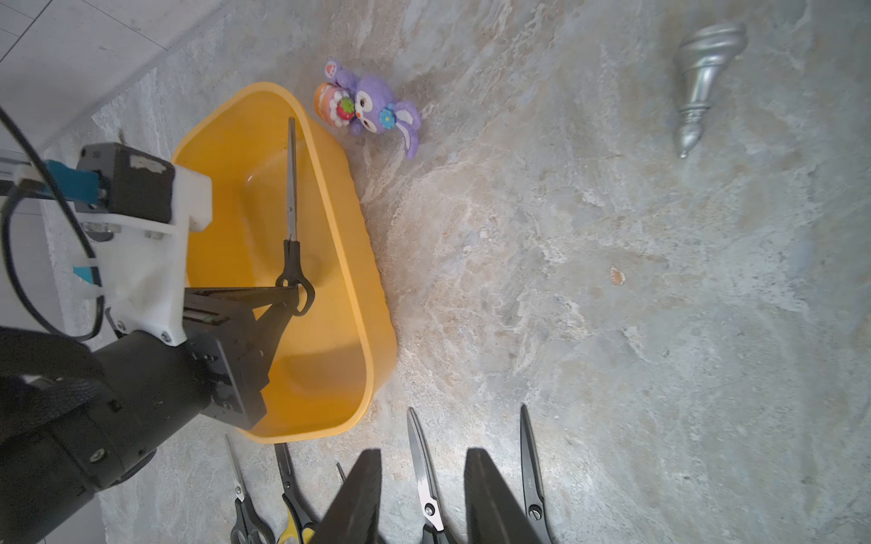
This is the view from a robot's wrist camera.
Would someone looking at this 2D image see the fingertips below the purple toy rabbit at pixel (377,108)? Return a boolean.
True.
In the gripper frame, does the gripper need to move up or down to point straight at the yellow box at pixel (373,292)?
To aim directly at the yellow box at pixel (373,292), the end effector must shift, in its own frame, down.
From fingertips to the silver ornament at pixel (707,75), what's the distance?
My estimate: 23.1 cm.
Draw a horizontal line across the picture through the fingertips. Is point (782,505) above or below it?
In the picture, point (782,505) is below the fingertips.
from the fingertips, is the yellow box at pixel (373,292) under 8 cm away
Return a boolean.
False
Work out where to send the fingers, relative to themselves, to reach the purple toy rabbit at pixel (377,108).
Approximately 3.6 cm to the left, 9.7 cm up and 19.6 cm forward.
